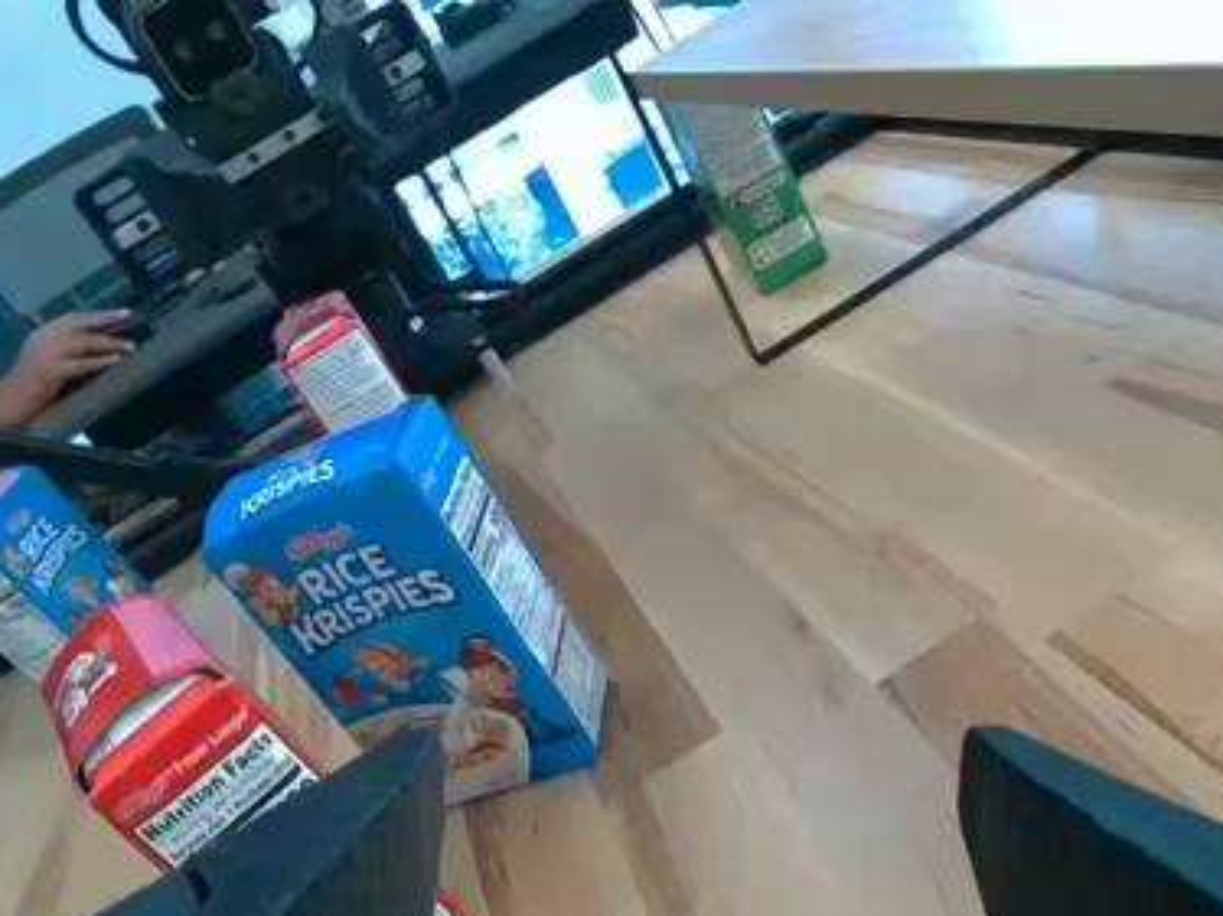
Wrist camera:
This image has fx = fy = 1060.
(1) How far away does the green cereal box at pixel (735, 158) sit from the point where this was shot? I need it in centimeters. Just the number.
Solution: 55.5
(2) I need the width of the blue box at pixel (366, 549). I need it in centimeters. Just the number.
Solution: 8.1
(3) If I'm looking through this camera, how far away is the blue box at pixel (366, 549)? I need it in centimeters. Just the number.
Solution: 30.4
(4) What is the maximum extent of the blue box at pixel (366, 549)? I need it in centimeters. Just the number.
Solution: 12.6
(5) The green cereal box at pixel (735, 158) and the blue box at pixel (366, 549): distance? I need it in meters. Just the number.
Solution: 0.357
